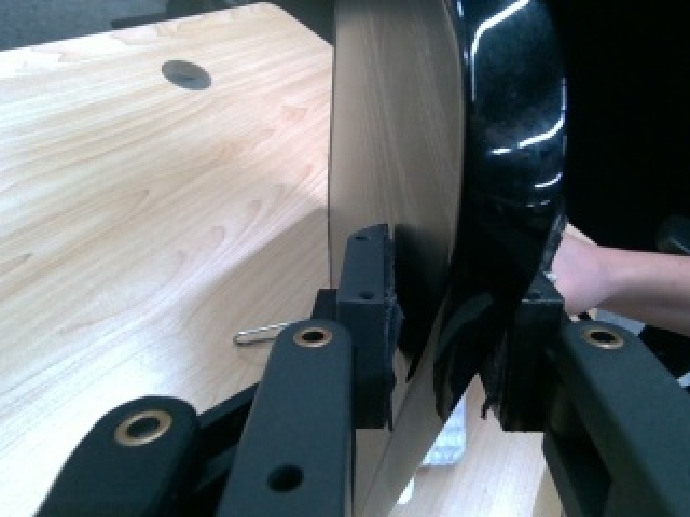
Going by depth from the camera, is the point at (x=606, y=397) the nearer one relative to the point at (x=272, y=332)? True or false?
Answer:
True.
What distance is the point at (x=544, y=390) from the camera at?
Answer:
8.0 centimetres.
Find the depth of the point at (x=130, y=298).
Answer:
32.8 centimetres.
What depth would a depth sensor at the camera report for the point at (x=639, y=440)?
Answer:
5.1 centimetres.
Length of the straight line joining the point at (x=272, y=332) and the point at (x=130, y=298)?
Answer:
9.9 centimetres.
